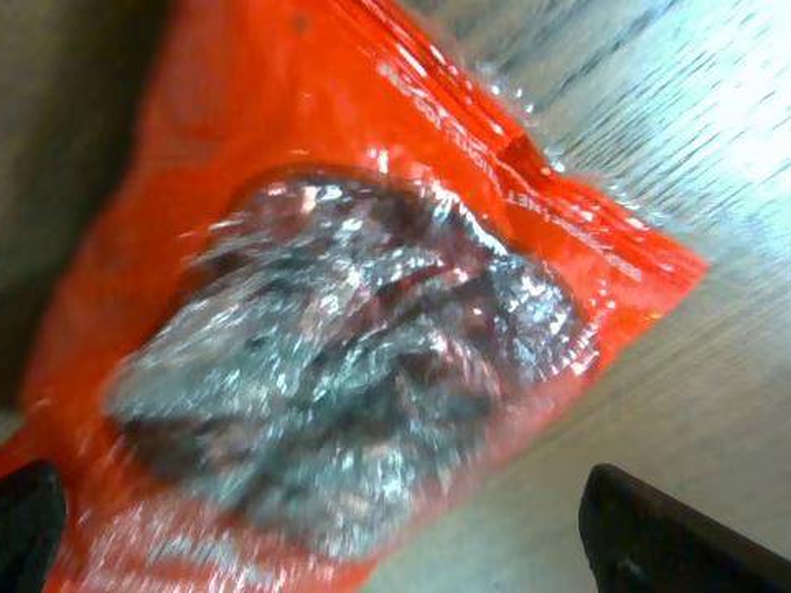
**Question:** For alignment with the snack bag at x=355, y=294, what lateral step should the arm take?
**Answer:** 0.3 inches to the right, more or less.

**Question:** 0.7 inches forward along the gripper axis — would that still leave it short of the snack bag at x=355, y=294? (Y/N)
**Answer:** Y

